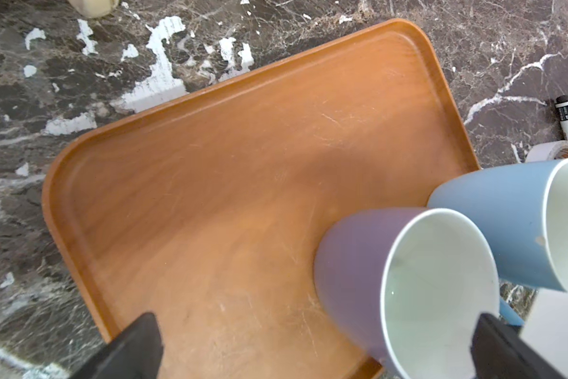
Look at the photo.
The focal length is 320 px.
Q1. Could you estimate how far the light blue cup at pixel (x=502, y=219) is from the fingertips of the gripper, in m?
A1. Roughly 0.171m.

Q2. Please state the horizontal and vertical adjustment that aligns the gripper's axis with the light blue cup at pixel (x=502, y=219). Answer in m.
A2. You'd move 0.126m to the right and 0.047m down.

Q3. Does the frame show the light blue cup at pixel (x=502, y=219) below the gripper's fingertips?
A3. No.

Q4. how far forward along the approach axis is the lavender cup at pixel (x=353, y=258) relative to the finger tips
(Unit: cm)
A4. 7.8cm forward.

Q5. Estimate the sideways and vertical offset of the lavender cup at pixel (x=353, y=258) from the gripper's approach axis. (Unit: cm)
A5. Go 2.5cm to the right and 4.9cm down.

